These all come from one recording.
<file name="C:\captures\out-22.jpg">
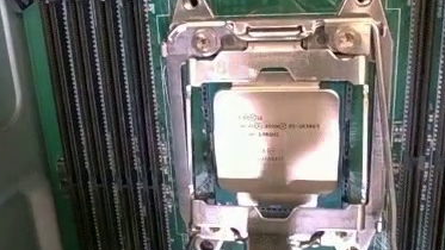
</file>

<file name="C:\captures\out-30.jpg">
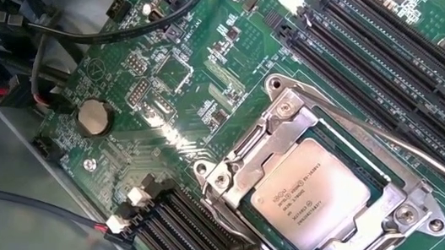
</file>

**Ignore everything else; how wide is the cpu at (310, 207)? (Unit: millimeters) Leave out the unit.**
43

